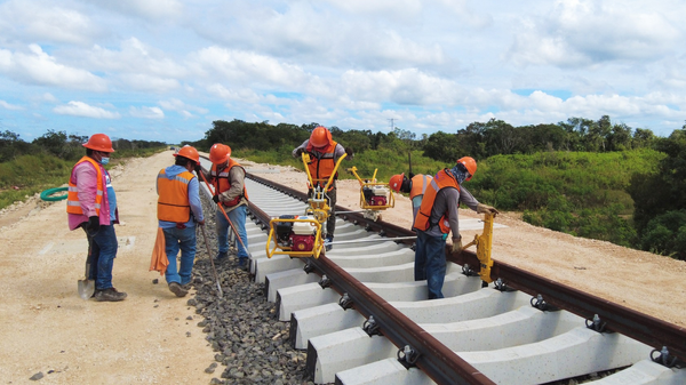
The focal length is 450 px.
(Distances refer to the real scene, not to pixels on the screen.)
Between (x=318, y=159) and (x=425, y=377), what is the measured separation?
3766 mm

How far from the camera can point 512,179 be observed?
18.1 m

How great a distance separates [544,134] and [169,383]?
151 ft

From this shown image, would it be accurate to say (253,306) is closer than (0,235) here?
Yes

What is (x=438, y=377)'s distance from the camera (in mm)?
2838

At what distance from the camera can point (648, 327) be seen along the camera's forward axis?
11.1 feet

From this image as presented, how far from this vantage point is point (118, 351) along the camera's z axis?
12.7 feet

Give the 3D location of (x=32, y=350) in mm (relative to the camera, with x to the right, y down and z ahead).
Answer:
(-2692, 1368, 3902)

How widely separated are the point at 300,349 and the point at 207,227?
233 inches

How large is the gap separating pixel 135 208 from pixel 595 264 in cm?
1131

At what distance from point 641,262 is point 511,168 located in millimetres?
15386

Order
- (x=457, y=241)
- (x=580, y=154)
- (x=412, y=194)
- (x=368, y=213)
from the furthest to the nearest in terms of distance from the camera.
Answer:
(x=580, y=154)
(x=368, y=213)
(x=412, y=194)
(x=457, y=241)

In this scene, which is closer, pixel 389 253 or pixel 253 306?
pixel 253 306

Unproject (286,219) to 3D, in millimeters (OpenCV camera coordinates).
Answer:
(-593, 288, 4715)

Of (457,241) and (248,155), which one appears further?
(248,155)

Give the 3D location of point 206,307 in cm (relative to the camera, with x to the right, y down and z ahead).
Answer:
(-147, 124, 483)

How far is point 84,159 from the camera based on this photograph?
5.03 metres

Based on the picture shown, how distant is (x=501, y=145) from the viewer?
4403 cm

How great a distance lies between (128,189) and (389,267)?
52.6 feet

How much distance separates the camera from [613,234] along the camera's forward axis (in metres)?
11.4

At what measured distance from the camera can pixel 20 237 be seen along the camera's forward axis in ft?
28.8

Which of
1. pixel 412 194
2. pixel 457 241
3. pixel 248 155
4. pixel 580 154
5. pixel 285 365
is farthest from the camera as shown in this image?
pixel 248 155

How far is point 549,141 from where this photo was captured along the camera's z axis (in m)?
42.6
